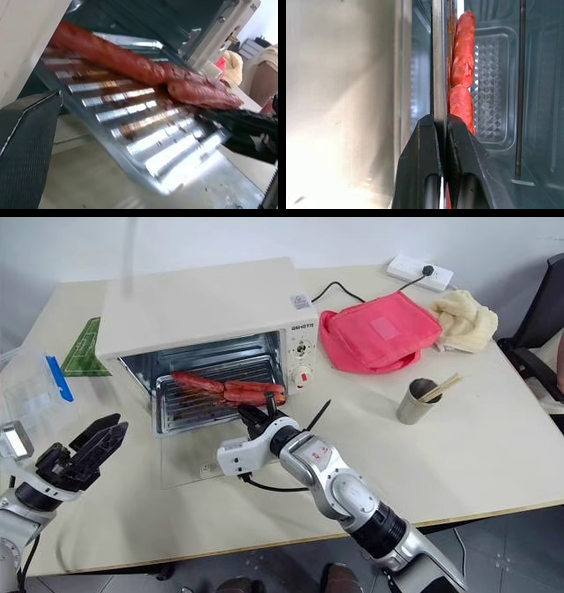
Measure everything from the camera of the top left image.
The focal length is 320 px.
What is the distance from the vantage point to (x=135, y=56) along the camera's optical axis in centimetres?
24.7

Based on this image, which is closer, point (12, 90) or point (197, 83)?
point (12, 90)

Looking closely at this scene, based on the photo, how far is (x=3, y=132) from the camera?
0.228 ft

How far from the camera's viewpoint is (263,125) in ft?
0.846

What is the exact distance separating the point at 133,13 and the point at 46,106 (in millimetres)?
363

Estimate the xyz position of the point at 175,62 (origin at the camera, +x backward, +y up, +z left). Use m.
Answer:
(-0.357, 0.047, -0.041)

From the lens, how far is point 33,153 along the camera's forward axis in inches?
3.10

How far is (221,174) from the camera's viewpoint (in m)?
0.389

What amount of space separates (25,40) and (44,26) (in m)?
0.011

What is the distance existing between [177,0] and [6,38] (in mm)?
293

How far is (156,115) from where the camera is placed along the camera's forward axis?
231 millimetres

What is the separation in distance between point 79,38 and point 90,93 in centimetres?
5.0

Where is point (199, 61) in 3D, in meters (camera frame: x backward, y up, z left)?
(-0.389, 0.054, -0.075)

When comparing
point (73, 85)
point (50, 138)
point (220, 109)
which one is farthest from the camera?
point (220, 109)

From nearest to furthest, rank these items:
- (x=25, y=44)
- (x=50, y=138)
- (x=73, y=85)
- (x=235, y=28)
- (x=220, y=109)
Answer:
(x=50, y=138)
(x=25, y=44)
(x=73, y=85)
(x=220, y=109)
(x=235, y=28)

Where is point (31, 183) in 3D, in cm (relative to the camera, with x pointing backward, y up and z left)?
(-7.7, -1.9, 2.6)

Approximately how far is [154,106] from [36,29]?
4.78 inches

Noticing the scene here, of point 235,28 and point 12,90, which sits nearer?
point 12,90

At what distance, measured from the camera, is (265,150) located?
10.30 inches

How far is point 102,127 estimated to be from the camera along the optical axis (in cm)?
17.9

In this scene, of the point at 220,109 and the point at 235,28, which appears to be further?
the point at 235,28

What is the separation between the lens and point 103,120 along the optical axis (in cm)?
18.6

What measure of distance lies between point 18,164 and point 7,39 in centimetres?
9.5
